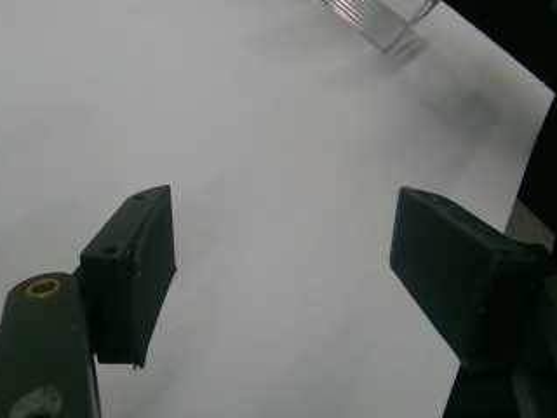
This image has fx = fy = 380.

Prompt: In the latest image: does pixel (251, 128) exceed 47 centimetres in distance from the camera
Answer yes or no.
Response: No.

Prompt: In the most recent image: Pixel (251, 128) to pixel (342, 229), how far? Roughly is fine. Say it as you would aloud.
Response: Eight centimetres.

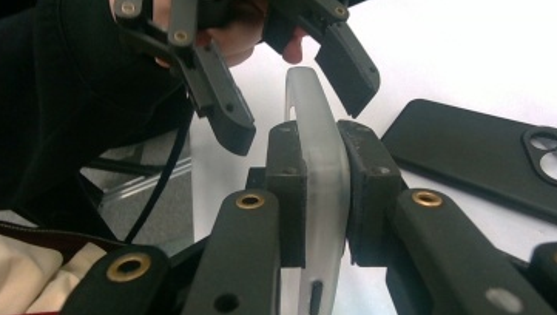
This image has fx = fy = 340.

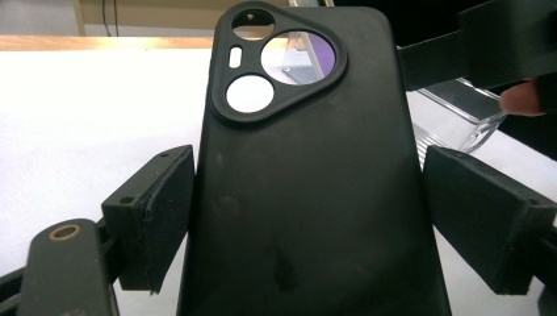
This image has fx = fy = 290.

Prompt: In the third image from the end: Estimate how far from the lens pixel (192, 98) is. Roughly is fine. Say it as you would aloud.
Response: Twenty-two centimetres.

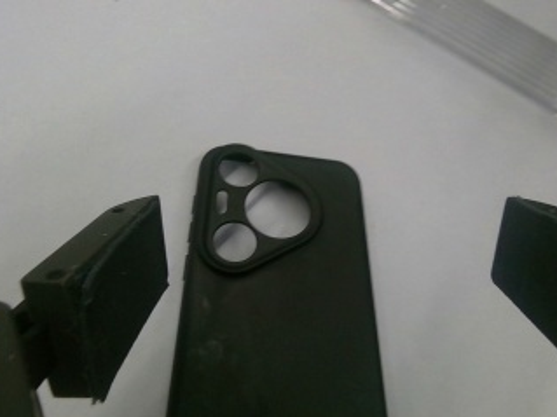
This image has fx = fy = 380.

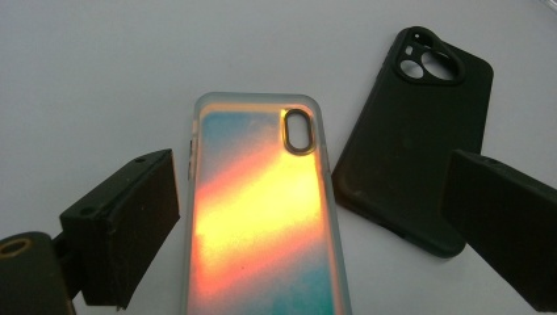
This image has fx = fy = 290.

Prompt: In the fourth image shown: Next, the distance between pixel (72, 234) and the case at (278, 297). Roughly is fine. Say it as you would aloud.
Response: Nine centimetres.

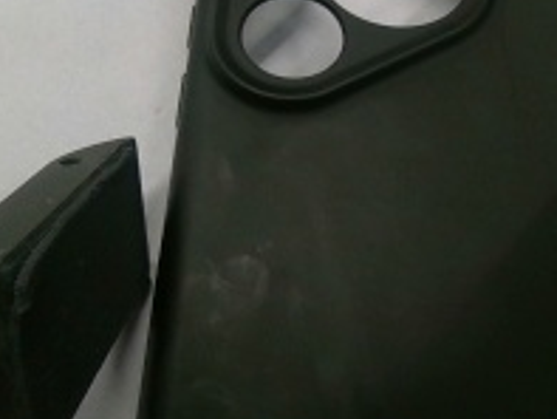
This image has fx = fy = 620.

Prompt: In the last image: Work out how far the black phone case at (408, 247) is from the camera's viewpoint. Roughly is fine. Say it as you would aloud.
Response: Nine centimetres.

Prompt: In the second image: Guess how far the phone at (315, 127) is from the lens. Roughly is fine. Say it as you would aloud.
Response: Ten centimetres.

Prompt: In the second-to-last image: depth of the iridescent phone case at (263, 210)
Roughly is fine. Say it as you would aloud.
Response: Fifteen centimetres.

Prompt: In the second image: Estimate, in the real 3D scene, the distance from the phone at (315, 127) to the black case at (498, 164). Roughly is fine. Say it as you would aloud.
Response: Twenty-one centimetres.

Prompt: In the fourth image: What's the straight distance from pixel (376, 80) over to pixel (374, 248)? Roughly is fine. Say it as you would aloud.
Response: Twelve centimetres.

